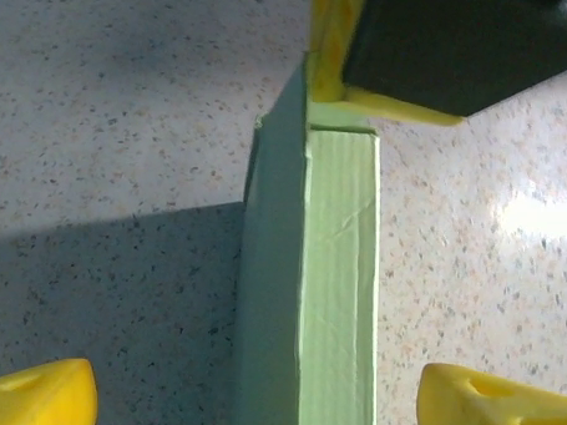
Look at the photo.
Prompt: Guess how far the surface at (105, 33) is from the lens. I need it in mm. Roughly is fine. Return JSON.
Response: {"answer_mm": 267}

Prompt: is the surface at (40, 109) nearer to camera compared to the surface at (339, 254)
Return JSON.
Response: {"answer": false}

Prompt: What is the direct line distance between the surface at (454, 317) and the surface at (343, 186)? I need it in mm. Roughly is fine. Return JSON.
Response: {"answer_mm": 137}

